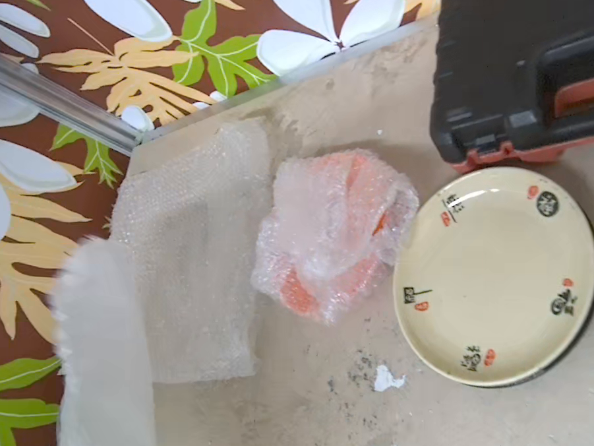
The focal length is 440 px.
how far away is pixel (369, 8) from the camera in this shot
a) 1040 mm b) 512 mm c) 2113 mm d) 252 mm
b
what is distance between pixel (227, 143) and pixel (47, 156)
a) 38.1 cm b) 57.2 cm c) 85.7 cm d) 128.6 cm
a
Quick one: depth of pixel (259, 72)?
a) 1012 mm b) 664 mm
b
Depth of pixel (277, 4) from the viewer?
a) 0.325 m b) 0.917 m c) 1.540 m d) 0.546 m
d
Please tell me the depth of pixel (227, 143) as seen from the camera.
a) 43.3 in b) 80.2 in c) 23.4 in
c
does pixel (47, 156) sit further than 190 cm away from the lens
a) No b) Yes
a
